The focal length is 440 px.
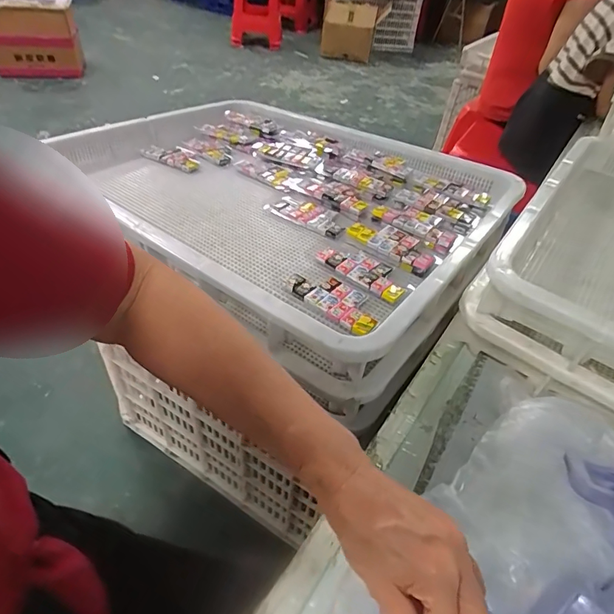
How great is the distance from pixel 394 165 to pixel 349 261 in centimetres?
26.9

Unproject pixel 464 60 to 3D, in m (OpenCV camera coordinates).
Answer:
(0.688, -1.079, 1.928)

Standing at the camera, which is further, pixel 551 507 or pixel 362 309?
pixel 362 309

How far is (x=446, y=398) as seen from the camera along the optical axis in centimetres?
46.9

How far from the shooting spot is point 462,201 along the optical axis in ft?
2.198

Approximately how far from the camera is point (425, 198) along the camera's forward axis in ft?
2.187

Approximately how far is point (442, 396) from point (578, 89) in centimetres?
102.8

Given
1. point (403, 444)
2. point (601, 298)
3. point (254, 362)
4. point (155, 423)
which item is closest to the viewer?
point (254, 362)

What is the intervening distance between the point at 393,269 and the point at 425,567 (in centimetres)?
36.7

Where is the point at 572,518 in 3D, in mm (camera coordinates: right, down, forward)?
(219, 175, 363)

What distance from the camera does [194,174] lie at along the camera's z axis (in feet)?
2.421

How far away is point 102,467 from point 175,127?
81.0cm

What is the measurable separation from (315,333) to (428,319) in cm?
16.8

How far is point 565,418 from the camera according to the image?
403 mm

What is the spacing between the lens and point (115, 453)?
110.4 centimetres

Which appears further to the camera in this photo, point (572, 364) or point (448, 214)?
point (448, 214)

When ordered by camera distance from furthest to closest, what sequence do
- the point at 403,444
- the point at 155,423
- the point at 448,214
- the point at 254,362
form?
the point at 155,423, the point at 448,214, the point at 403,444, the point at 254,362

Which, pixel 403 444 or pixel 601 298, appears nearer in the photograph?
pixel 403 444

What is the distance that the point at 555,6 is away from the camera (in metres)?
1.268

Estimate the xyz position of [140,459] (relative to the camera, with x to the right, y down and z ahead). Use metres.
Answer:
(-0.421, 0.386, 1.111)

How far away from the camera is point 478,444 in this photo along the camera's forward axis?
0.406 meters

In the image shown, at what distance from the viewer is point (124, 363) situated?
92.4cm

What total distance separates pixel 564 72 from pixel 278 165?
0.836 metres
